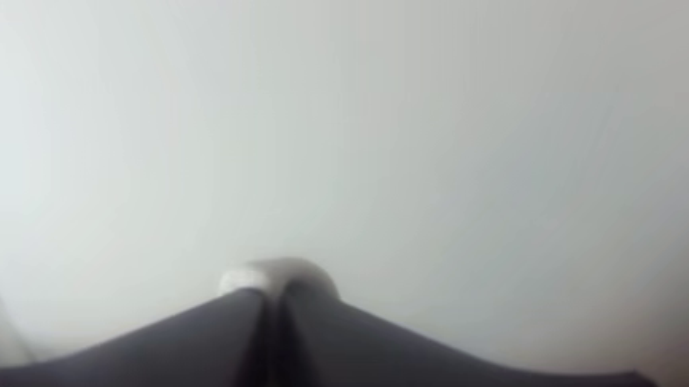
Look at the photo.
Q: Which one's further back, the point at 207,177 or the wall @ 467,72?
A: The point at 207,177
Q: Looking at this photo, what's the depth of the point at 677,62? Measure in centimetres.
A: About 37 centimetres
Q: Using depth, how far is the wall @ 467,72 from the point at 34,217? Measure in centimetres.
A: About 73 centimetres
